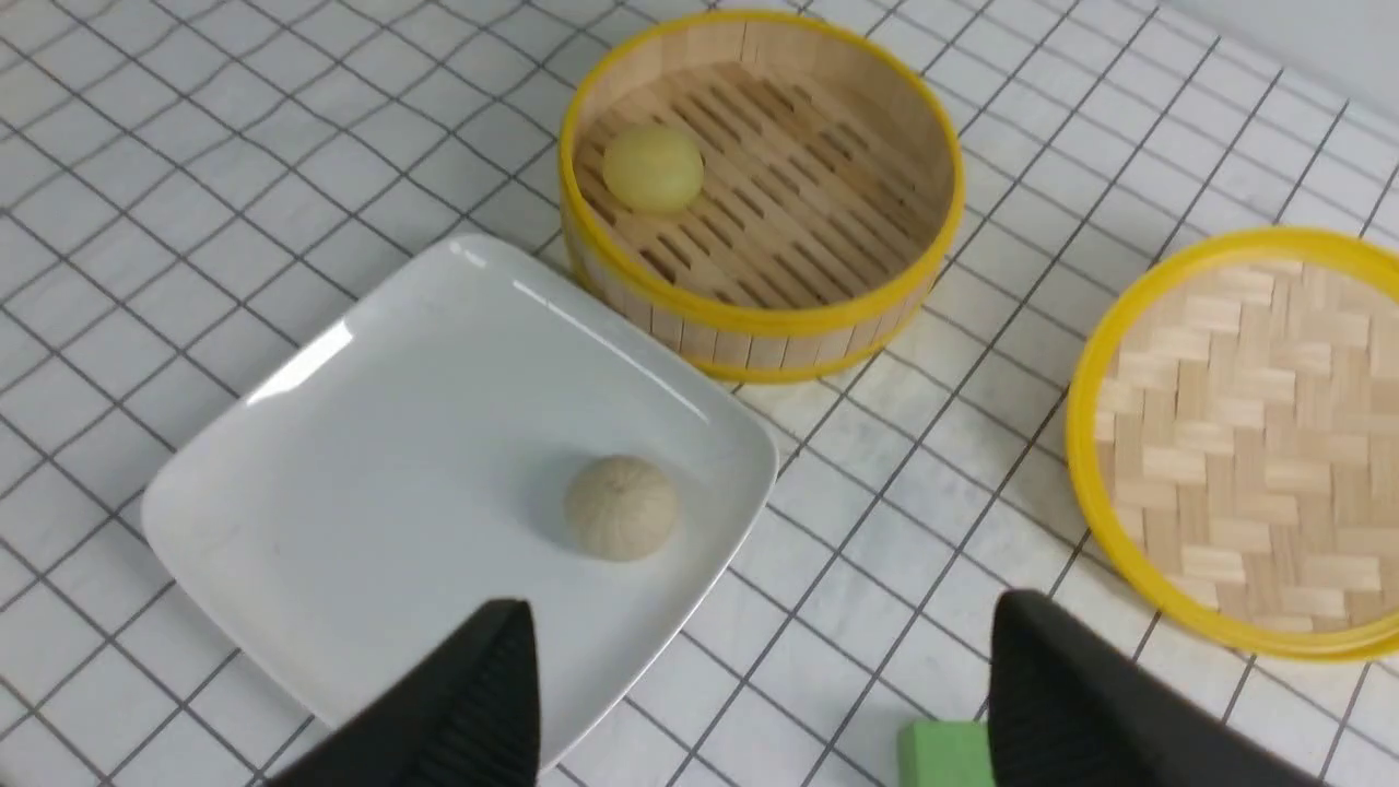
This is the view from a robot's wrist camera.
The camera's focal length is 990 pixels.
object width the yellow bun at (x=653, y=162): 0.055 m.
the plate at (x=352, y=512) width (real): 0.240 m.
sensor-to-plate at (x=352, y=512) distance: 0.487 m.
